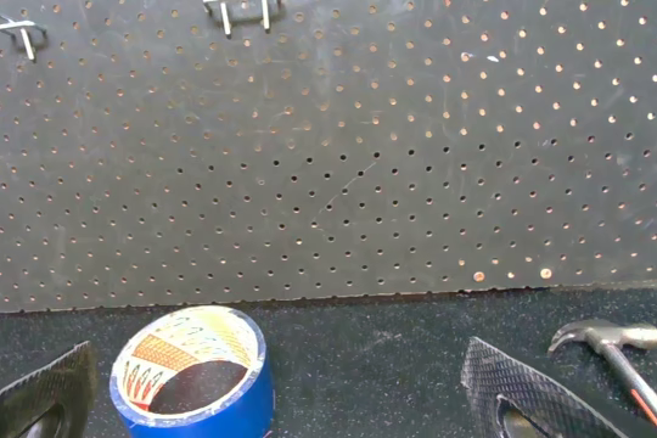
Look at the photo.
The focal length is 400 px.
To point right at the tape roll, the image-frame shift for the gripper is down.
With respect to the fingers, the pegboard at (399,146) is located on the right.
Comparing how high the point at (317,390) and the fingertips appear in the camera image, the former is lower.
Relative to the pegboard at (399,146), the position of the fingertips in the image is lower.
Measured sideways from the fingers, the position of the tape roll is 0.066 m to the left.
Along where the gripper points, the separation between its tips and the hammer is 0.127 m.
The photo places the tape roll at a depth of 0.286 m.
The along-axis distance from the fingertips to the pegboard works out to 0.219 m.
